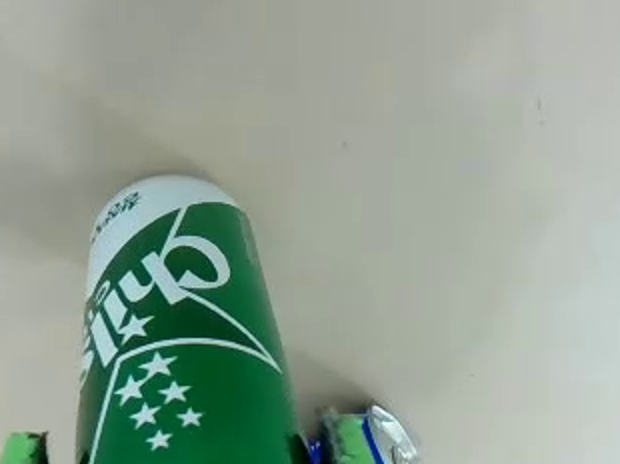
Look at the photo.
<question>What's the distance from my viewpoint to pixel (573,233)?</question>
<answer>267 millimetres.</answer>
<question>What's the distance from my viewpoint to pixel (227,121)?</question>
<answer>218 millimetres.</answer>
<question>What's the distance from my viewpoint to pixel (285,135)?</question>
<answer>224 millimetres.</answer>
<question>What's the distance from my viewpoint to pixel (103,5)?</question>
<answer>191 millimetres.</answer>
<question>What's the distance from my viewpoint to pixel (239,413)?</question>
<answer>124 millimetres.</answer>
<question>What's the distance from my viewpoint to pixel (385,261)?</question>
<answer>256 millimetres.</answer>
